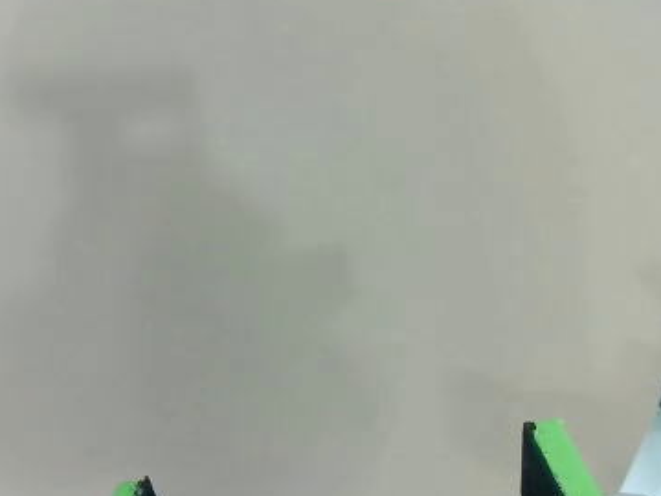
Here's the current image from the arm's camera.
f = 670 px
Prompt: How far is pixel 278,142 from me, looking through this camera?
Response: Around 31.0 cm.

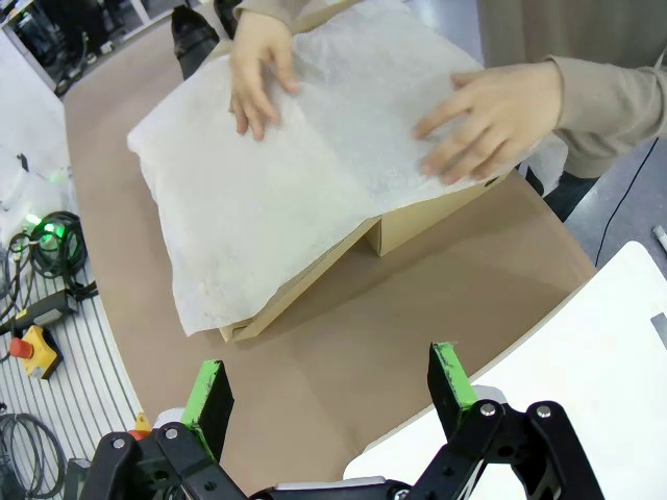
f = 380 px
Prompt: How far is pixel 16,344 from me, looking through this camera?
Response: Around 50.2 cm.

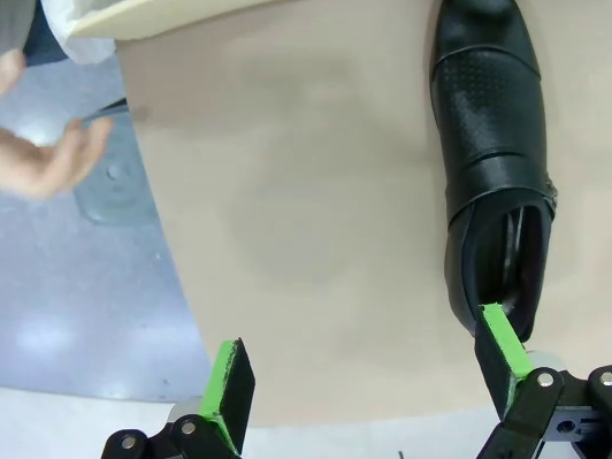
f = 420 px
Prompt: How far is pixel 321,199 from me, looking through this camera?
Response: Around 34.1 cm.

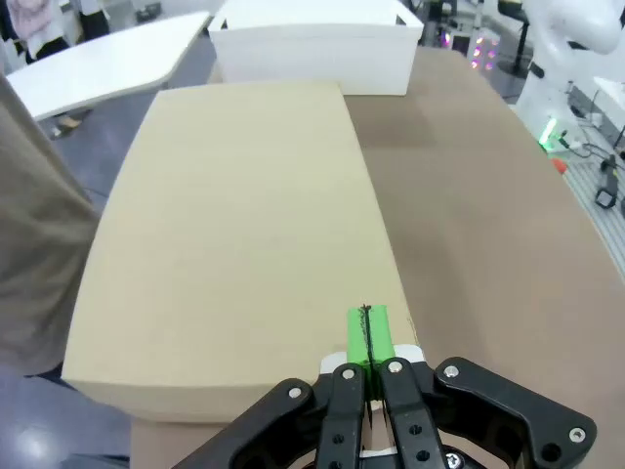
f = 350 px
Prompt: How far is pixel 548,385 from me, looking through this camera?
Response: Around 28.1 cm.

